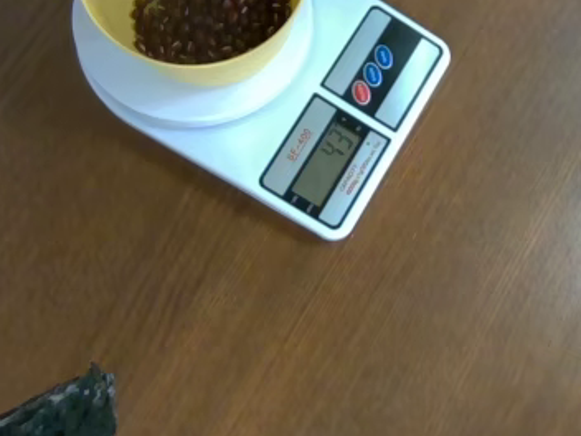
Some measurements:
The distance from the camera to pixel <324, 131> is 331 millimetres.
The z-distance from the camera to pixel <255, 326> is 329 millimetres.
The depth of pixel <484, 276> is 324 millimetres.
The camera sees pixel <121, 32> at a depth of 313 millimetres.
